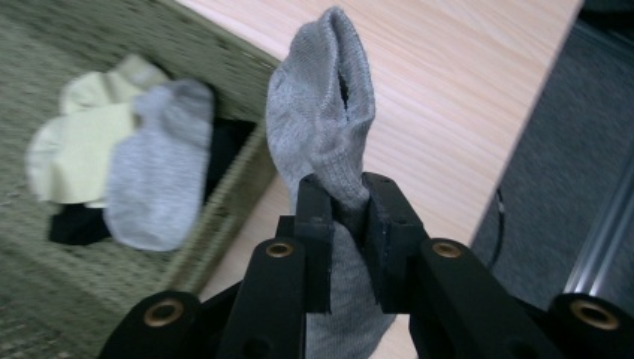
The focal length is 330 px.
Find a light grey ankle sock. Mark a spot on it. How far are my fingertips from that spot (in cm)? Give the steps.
Where the fingertips would meet: pixel (342, 198), depth: about 11.2 cm
Light grey ankle sock: pixel (154, 190), depth: about 24.7 cm
Forward = object depth - fingertip depth = 24.7 - 11.2 = 13.5 cm
Right of the fingertips: about -13.2 cm
Down from the fingertips: about 0.2 cm
Total distance = sqrt(forward^2 + right^2 + down^2) = sqrt(13.5^2 + (-13.2)^2 + 0.2^2) = 18.9 cm
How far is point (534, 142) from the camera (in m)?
1.053
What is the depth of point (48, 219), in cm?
28.3
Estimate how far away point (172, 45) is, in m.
0.253
